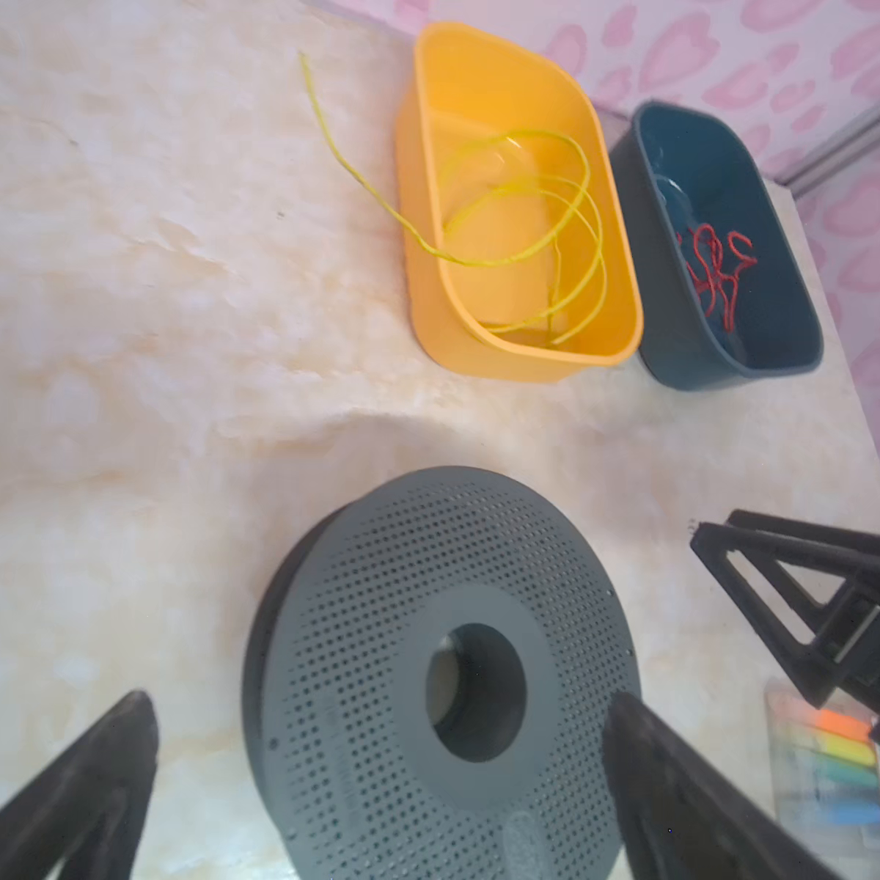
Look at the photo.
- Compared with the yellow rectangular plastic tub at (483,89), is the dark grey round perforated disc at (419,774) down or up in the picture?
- down
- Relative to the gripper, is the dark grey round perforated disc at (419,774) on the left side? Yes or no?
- no
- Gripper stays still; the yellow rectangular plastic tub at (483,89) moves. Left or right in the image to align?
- left
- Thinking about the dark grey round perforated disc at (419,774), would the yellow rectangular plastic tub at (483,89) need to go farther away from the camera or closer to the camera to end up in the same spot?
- closer
